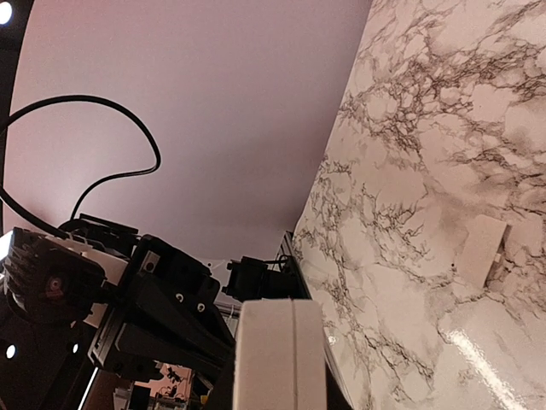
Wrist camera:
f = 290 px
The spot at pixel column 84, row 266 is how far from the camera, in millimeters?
around 130 millimeters
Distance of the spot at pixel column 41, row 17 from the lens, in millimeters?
around 550 millimeters
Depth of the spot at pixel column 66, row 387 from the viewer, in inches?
around 127.1 inches
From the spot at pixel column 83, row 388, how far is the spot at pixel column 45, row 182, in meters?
around 4.564 meters
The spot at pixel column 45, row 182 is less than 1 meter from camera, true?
yes
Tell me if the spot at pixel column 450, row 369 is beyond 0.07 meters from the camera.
yes
